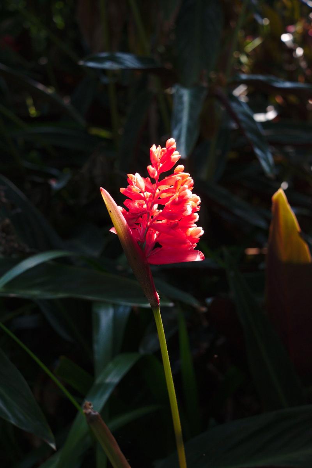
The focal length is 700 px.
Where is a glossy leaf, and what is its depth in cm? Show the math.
Location: (263, 347)
Edge pixels: (226, 253), (286, 406)
Apparent size = √((286 − 226)² + (406 − 253)²) = 164 px
Physical size ≈ 20.0 cm
Distance from the camera = focal length × physical size ÷ apparent size = 700 × 20.0 ÷ 164 = 85.4 cm
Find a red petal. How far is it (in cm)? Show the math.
Location: (174, 256)
Edge pixels: (148, 257), (203, 255)
Apparent size = √((203 − 148)² + (257 − 255)²) = 55 px
Physical size ≈ 4.4 cm
Distance from the camera = focal length × physical size ÷ apparent size = 700 × 4.4 ÷ 55 = 56.0 cm
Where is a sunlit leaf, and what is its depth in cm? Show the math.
Location: (119, 61)
Edge pixels: (82, 60), (160, 65)
Apparent size = √((160 − 82)² + (65 − 60)²) = 78 px
Physical size ≈ 12.1 cm
Distance from the camera = focal length × physical size ÷ apparent size = 700 × 12.1 ÷ 78 = 108.6 cm
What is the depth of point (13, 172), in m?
1.374
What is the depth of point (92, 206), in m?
1.286
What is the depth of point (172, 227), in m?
0.556
